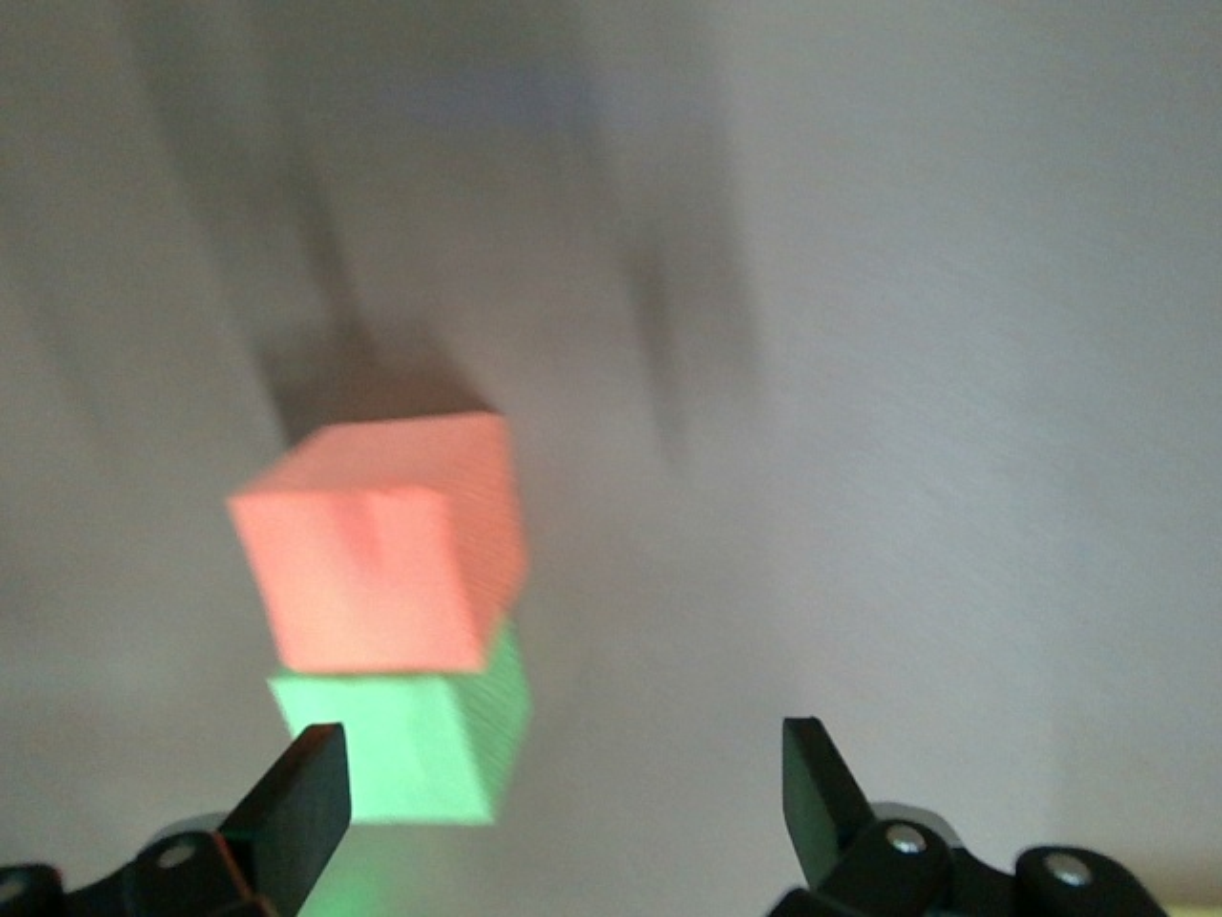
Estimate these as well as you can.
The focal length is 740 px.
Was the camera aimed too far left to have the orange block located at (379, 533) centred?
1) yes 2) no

2

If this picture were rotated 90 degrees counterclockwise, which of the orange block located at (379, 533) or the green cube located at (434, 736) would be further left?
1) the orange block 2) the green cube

1

